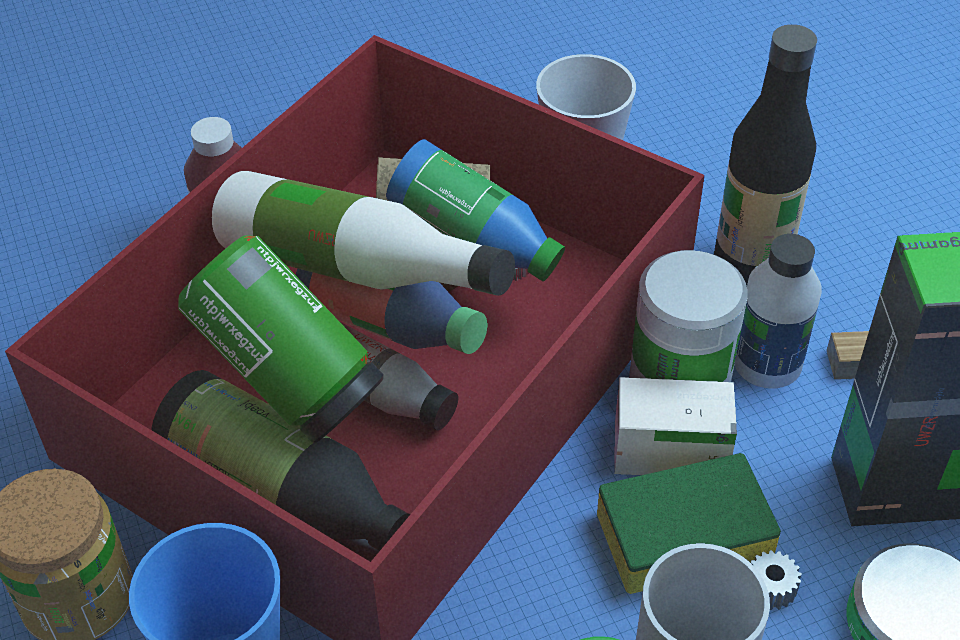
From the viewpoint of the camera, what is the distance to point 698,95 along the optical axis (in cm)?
126.7

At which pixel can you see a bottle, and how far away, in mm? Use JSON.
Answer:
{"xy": [352, 236], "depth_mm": 938}

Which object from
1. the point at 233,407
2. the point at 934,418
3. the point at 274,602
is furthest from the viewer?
the point at 233,407

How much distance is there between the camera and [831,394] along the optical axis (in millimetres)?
1040

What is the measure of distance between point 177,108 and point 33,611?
21.13 inches

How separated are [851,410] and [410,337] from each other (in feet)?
0.99

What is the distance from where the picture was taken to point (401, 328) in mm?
971

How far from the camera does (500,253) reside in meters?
0.90

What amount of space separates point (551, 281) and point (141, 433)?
373mm

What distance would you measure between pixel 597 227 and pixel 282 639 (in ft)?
1.36

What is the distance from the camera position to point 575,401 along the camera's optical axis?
0.99 meters

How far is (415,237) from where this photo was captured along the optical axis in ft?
3.04

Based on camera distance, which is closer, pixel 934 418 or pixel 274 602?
pixel 274 602

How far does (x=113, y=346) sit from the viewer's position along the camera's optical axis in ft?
3.31

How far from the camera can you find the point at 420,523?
836 mm

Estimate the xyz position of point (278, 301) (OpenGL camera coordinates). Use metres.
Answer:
(-0.126, 0.012, -0.880)

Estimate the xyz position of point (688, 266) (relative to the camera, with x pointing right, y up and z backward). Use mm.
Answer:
(144, 37, -976)

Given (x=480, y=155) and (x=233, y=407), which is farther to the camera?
(x=480, y=155)
